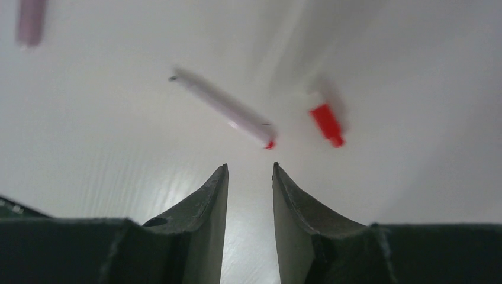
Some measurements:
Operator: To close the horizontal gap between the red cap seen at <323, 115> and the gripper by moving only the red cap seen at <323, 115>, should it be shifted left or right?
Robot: Left
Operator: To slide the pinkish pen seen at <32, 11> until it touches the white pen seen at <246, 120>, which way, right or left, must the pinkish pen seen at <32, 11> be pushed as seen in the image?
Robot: Right
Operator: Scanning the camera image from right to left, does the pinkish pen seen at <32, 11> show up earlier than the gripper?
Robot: No
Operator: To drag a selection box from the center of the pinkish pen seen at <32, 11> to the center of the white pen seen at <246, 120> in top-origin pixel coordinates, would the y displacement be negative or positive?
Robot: Positive
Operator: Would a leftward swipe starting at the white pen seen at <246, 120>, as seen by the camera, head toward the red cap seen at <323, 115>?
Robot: No
